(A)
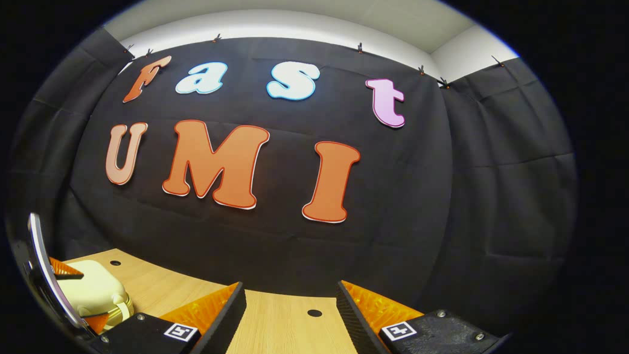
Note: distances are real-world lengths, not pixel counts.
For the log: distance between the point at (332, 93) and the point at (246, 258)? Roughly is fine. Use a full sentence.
The real-world distance between the point at (332, 93) and the point at (246, 258) is approximately 78 cm.
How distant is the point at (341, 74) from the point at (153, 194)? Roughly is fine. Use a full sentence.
The distance from the point at (153, 194) to the point at (341, 74) is 94 cm.
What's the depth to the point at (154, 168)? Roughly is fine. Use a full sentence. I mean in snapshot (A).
By my estimate, the point at (154, 168) is 54 cm from the camera.
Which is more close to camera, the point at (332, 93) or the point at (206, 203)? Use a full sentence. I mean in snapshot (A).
Between the point at (206, 203) and the point at (332, 93), the nearer to the camera turns out to be the point at (206, 203).
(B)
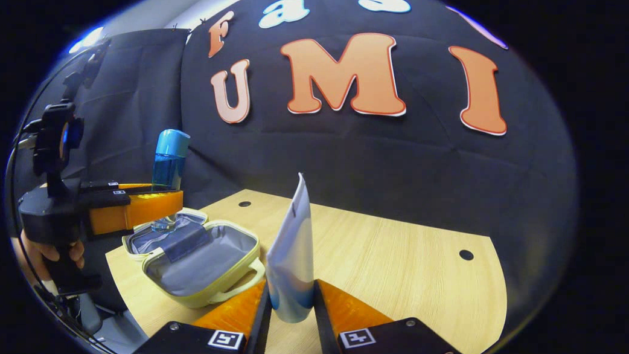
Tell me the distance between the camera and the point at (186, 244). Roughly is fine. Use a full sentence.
From the viewpoint of this photo, the point at (186, 244) is 41 cm away.
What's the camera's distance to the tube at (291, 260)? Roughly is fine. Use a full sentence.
Measured from the camera, the tube at (291, 260) is 9 cm away.
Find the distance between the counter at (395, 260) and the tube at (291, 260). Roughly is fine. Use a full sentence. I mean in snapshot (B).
Measured point to point, the counter at (395, 260) and the tube at (291, 260) are 44 cm apart.
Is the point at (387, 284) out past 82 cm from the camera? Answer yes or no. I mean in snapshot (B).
no
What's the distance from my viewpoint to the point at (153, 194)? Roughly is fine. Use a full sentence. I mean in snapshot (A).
The estimated depth of the point at (153, 194) from the camera is 53 cm.
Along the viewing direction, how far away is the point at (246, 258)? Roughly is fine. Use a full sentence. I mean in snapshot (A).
The image puts the point at (246, 258) at a depth of 59 cm.
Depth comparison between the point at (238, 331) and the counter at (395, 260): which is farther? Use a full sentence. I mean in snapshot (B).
As for the point at (238, 331) and the counter at (395, 260), the farther away is the counter at (395, 260).
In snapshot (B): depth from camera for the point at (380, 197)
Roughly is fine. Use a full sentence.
Relative to the camera, the point at (380, 197) sits at a depth of 60 cm.
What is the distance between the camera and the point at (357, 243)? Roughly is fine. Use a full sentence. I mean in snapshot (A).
The estimated depth of the point at (357, 243) from the camera is 66 cm.
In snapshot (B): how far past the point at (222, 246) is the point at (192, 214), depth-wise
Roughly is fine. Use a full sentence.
Relative to the point at (222, 246), the point at (192, 214) is further back by 8 cm.
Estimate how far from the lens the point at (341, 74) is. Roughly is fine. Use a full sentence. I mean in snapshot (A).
The point at (341, 74) has a depth from the camera of 73 cm.
